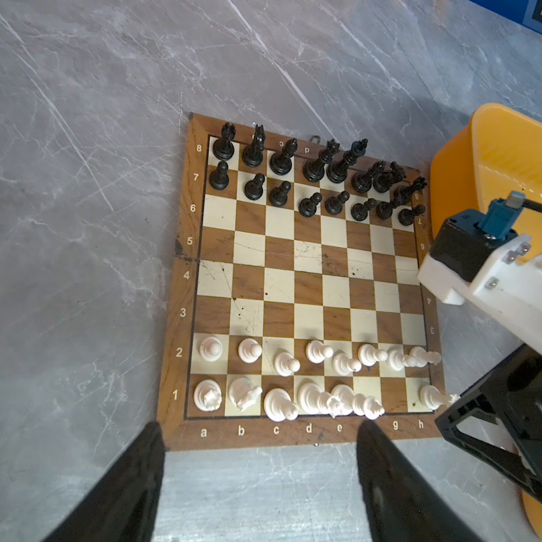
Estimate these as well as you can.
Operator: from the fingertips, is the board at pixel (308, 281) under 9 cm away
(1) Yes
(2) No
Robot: (2)
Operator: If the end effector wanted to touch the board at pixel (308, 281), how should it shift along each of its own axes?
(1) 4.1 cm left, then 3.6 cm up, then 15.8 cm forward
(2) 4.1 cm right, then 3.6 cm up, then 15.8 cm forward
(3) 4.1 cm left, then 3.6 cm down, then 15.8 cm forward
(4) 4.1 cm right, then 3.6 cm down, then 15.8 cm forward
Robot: (4)
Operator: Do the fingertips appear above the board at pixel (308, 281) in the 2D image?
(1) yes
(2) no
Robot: (2)
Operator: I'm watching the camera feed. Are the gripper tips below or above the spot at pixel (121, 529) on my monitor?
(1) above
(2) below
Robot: (1)
